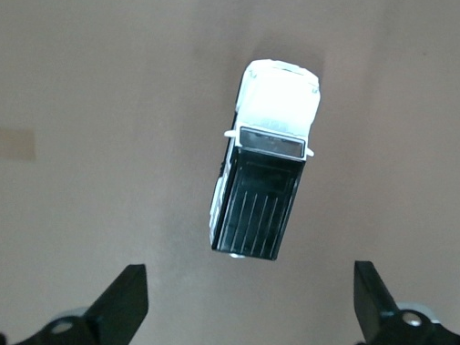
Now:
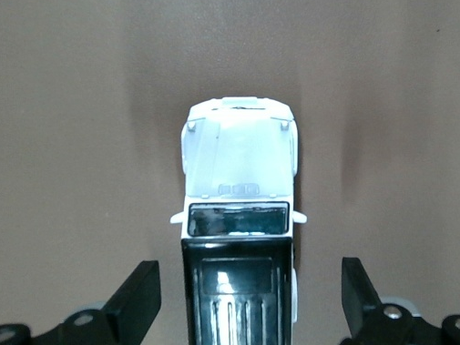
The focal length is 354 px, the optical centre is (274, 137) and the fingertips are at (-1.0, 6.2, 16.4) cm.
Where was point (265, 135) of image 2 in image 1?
[300, 92]
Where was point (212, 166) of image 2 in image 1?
[260, 104]
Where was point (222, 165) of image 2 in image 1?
[267, 105]
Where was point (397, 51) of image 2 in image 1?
[395, 60]
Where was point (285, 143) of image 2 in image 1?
[312, 101]
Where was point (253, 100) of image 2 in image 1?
[296, 67]
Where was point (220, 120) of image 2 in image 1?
[273, 75]
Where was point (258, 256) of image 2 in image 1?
[281, 168]
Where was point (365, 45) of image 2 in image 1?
[375, 51]
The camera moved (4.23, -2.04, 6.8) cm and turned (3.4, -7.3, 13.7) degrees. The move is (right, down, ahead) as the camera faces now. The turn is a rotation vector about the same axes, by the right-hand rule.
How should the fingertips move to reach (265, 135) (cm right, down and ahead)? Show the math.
In image 1: (300, 92)
Lens distortion: small
With the camera's turn undone = (300, 92) rotated by (-3.4, 7.3, -13.7) degrees = (336, 102)
Parallax in x = 336 - 265 = 71 px
Pixels from centre = 336 - 274 = 62 px
Depth = (focal length · move right - pixels from centre · move ahead) / parallax = (354 · 4.23 - 62 · 6.8) / 71 = (1497.42 - 421.6) / 71 = 1075.82 / 71 = 15.2 cm
Right of the camera = (x - centre x) · depth / focal length = (265 - 274) · 15.2 / 354 = -0.4 cm
Down from the camera = (y - centre y) · depth / focal length = (135 - 137) · 15.2 / 354 = -0.1 cm
Offset = (right, down, depth) - fingertips = (-0.4, -0.1, 15.2) - (-1.0, 6.2, 16.4) = (0.6, -6.3, -1.2) cm
Would closing now pinch that exact spot? no
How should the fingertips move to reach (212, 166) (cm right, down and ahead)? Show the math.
In image 1: (260, 104)
Lens distortion: small
With the camera's turn undone = (260, 104) rotated by (-3.4, 7.3, -13.7) degrees = (300, 124)
Parallax in x = 300 - 212 = 88 px
Pixels from centre = 300 - 274 = 26 px
Depth = (focal length · move right - pixels from centre · move ahead) / parallax = (354 · 4.23 - 26 · 6.8) / 88 = (1497.42 - 176.8) / 88 = 1320.62 / 88 = 15.0 cm
Right of the camera = (x - centre x) · depth / focal length = (212 - 274) · 15.0 / 354 = -2.6 cm
Down from the camera = (y - centre y) · depth / focal length = (166 - 137) · 15.0 / 354 = 1.2 cm
Offset = (right, down, depth) - fingertips = (-2.6, 1.2, 15.0) - (-1.0, 6.2, 16.4) = (-1.6, -5.0, -1.4) cm
Would closing now pinch that exact spot? no
